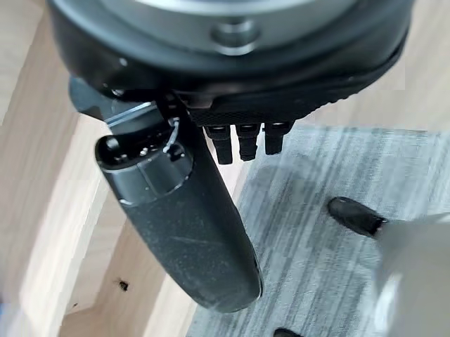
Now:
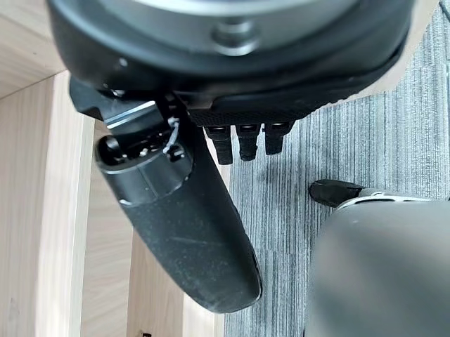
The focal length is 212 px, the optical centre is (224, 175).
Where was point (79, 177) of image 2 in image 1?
hidden
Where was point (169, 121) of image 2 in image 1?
on the gripper
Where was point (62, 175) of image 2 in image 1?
hidden
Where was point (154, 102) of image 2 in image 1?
on the gripper
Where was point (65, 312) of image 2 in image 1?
[72, 246]
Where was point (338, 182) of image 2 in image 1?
[361, 206]
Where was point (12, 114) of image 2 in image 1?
hidden
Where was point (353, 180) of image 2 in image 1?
[375, 208]
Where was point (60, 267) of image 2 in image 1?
[79, 201]
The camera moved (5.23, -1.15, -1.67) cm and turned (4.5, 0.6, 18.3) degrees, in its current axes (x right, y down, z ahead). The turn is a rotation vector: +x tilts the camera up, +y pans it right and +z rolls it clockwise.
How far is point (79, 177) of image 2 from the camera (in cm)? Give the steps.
Match in image 1: hidden, so can't triangulate
Depth ≈ 28.7 cm
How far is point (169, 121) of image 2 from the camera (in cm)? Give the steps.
Match in image 1: it moves with the camera, so can't triangulate
Depth ≈ 5.9 cm
